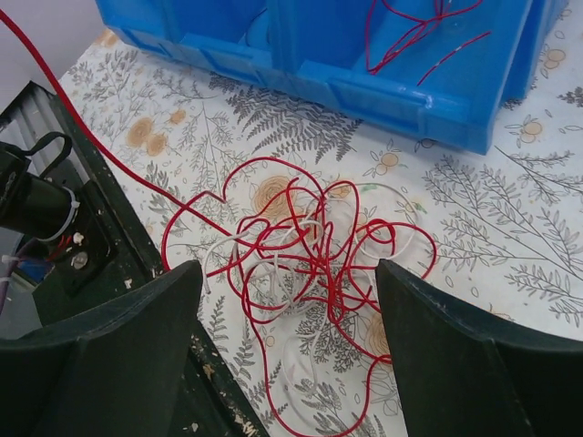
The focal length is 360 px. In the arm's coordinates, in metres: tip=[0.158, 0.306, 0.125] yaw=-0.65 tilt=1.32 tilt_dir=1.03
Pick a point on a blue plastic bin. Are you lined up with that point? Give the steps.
Blue plastic bin: pixel (296, 47)
Where the gripper would land, going straight down: (358, 313)
Offset right in the image: about -0.011 m
Offset up in the image: about 0.175 m
Image right, in the arm's axes = (cos(yaw), sin(yaw)) = (cos(-0.65), sin(-0.65)) = (0.796, -0.605)
Image up, in the arm's axes = (-sin(yaw), cos(yaw)) = (0.605, 0.796)
Move = offset right * image right + offset up * image up = -0.011 * (0.796, -0.605) + 0.175 * (0.605, 0.796) = (0.097, 0.146) m
New position = tip + move = (0.158, 0.306) + (0.097, 0.146) = (0.255, 0.452) m
Distance to move = sqrt(0.097^2 + 0.146^2) = 0.175 m
Lined up (within 0.02 m)? 0.175 >= 0.02, so no
